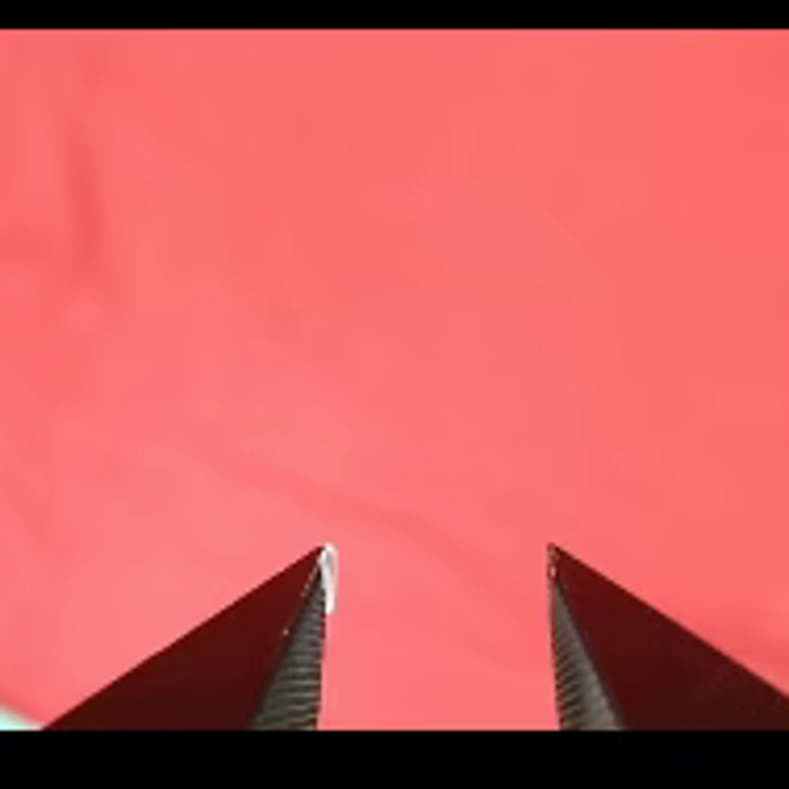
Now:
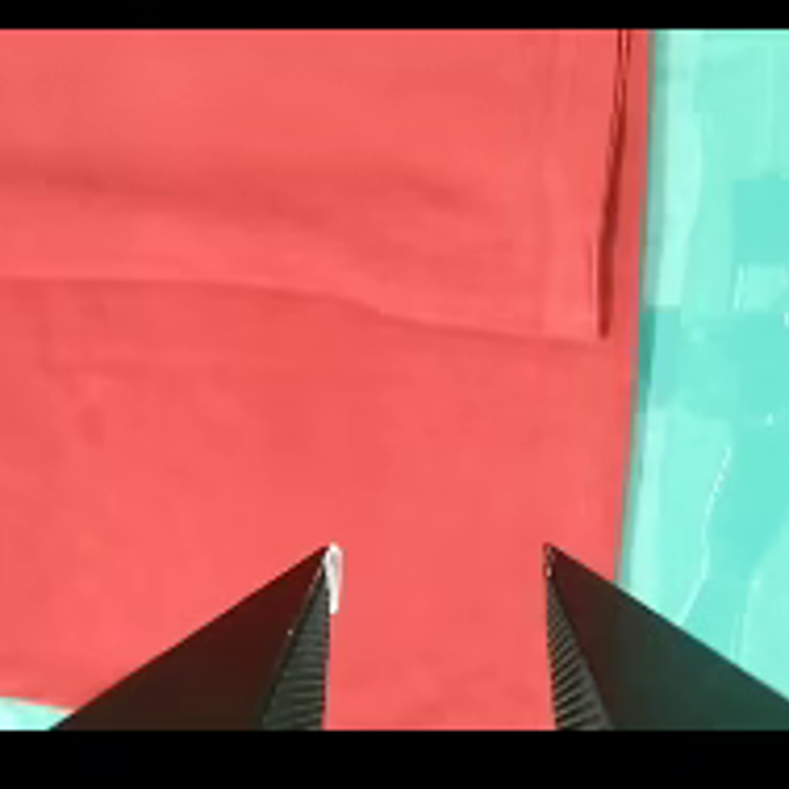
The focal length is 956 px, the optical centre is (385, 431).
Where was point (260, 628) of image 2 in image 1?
on the gripper
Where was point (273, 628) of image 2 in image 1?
on the gripper
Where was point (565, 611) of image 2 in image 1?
on the gripper
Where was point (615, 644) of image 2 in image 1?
on the gripper
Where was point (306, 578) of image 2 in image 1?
on the gripper
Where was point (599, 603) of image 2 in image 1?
on the gripper
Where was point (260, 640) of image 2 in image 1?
on the gripper
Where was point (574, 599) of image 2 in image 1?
on the gripper
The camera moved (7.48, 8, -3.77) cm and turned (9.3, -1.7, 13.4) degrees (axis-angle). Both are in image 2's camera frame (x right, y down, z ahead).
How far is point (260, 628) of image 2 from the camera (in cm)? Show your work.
Match in image 1: it moves with the camera, so can't triangulate
Estimated depth ~ 13.1 cm
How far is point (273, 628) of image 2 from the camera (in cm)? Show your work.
Match in image 1: it moves with the camera, so can't triangulate
Estimated depth ~ 13.1 cm
